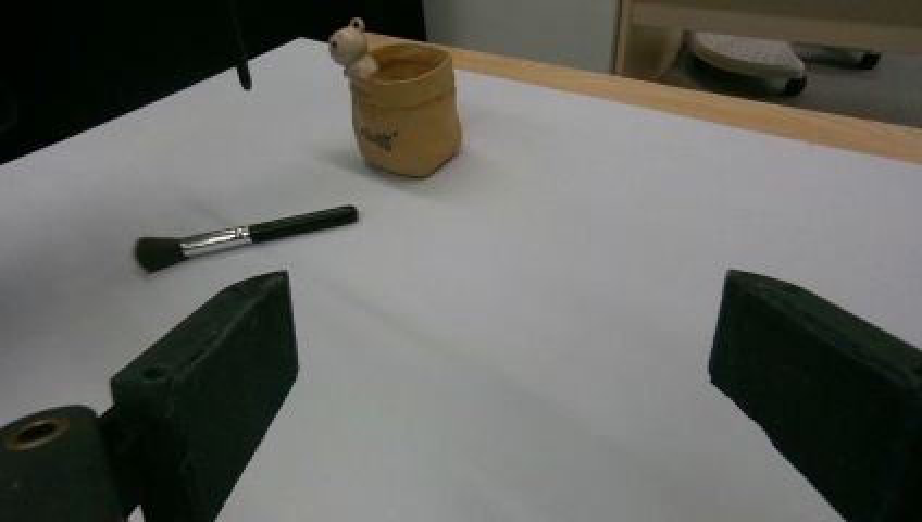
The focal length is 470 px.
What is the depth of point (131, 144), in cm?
46.0
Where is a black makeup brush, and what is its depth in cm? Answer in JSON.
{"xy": [162, 253], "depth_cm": 31.0}
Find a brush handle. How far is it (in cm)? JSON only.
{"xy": [320, 220], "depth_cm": 32.4}
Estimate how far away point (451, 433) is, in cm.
21.0
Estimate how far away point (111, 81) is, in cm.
94.4
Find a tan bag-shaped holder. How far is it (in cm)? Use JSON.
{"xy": [405, 101], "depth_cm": 31.8}
